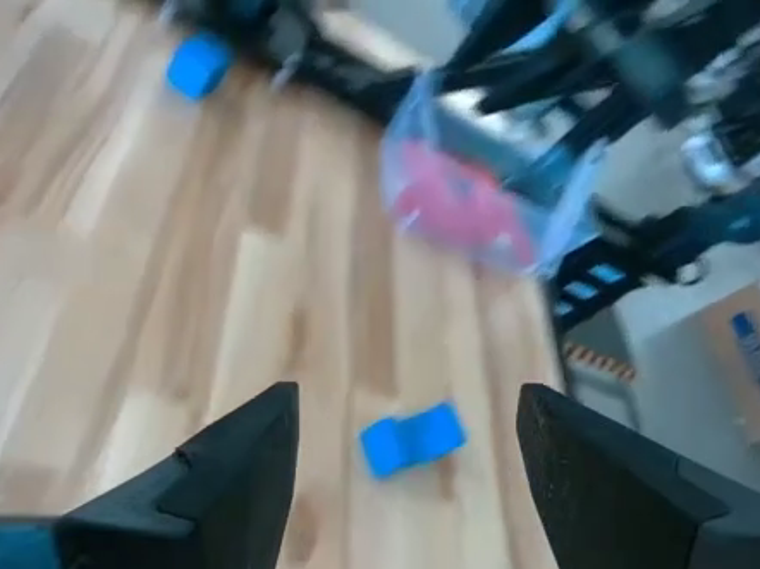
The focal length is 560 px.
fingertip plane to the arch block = 212 mm
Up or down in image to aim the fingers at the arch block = down
